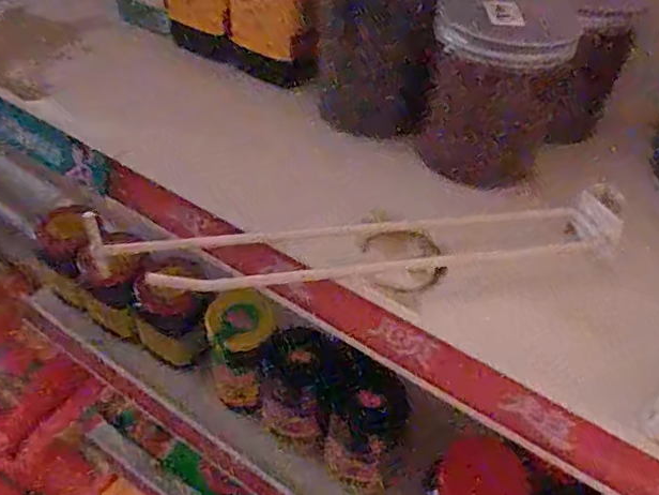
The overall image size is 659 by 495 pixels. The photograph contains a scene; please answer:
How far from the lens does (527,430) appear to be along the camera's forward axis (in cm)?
29.0

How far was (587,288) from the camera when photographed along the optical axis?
318 mm

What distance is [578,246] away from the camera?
0.327m

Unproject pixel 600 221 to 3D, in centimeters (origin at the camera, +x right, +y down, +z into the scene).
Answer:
(15.4, -1.5, 33.4)

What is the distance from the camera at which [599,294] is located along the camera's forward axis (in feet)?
1.037

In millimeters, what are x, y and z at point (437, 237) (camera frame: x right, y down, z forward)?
(62, -6, 343)

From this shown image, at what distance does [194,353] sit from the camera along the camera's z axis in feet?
2.151

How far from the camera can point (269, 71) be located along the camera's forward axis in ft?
1.528

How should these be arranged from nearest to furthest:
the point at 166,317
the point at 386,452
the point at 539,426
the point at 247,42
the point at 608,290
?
the point at 539,426 < the point at 608,290 < the point at 247,42 < the point at 386,452 < the point at 166,317

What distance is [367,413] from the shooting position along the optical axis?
1.720ft

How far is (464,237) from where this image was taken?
340 mm

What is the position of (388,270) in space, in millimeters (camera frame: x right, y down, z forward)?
(32, 12, 318)

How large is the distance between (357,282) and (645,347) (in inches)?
5.93

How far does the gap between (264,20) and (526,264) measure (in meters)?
0.262

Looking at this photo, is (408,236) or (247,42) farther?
(247,42)

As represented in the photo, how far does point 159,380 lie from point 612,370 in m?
0.503

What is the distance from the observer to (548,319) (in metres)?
0.311

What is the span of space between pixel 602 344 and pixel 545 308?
3.4 cm

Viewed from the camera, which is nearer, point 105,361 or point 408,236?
point 408,236

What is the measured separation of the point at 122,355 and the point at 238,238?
40.4cm

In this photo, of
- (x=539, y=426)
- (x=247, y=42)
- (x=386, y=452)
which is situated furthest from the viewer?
(x=386, y=452)

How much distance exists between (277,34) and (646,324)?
1.034 feet

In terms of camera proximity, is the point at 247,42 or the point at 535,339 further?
the point at 247,42
